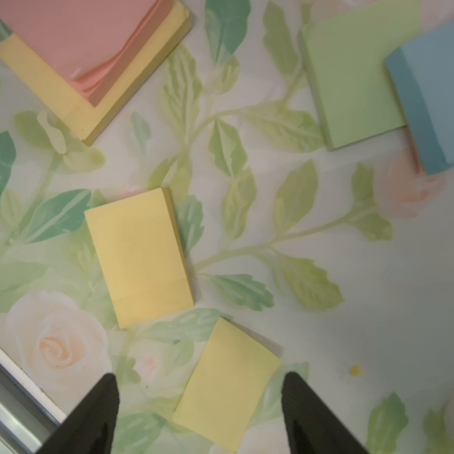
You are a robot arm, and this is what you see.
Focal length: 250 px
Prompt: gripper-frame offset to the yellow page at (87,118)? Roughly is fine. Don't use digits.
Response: Eight centimetres to the left, then eight centimetres up, then twelve centimetres forward

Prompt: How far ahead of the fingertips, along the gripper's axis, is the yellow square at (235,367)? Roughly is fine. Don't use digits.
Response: Six centimetres

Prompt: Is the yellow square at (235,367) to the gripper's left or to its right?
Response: Right

